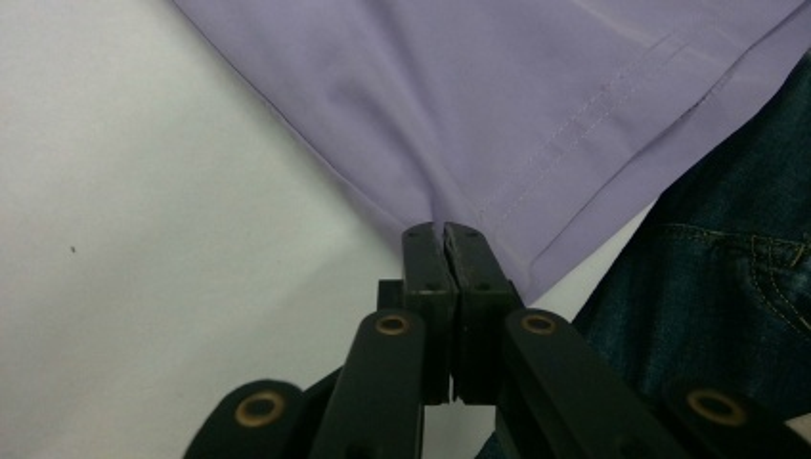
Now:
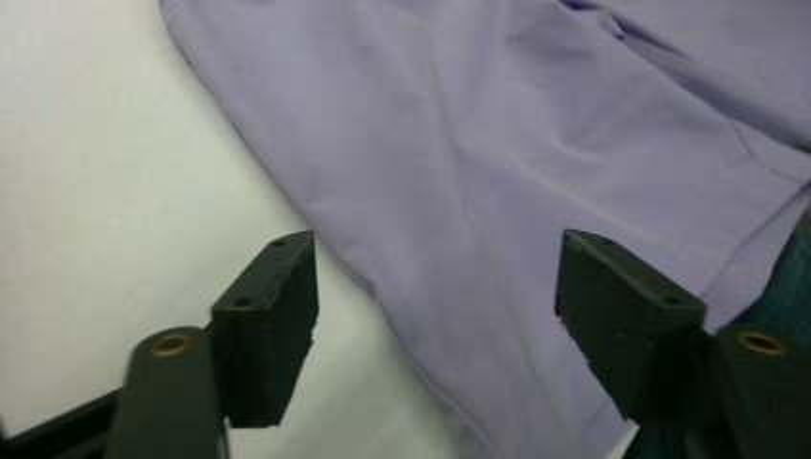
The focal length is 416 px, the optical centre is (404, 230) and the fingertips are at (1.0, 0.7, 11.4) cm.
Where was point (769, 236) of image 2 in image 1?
[787, 37]
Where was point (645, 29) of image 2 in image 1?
out of view
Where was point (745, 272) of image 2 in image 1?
[749, 82]
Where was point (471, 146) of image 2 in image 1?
out of view
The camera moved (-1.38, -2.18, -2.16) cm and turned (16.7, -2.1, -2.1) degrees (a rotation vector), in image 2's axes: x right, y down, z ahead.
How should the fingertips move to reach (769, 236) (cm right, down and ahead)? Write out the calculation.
Match in image 1: (787, 37)
Lens distortion: small
Without the rotation = (787, 37) rotated by (-16.7, 2.1, 2.1) degrees = (787, 179)
Shift in y = 179 − 236 = -57 px
Pixels from centre = 179 − 230 = -51 px
Depth = (focal length × move down − pixels from centre × move ahead) ÷ shift = (416 × (-2.18) − (-51) × (-2.16)) ÷ (-57) = (-906.88 − 110.16) ÷ (-57) = -1017.04 ÷ (-57) = 17.8 cm
Right of the camera ≈ 15.8 cm
Down from the camera ≈ 0.3 cm
From the fingertips = (right, down, depth) − fingertips = (15.8, 0.3, 17.8) − (1.0, 0.7, 11.4) = (14.8, -0.4, 6.4) cm
Between the fingers? no
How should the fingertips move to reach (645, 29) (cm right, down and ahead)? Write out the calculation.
Match in image 1: out of view, so can't triangulate
Depth by eye ≈ 23.7 cm
Right of the camera ≈ 13.9 cm
Down from the camera ≈ -11.6 cm
From the fingertips = (right, down, depth) − fingertips = (13.9, -11.6, 23.7) − (1.0, 0.7, 11.4) = (12.9, -12.3, 12.3) cm
Between the fingers? no
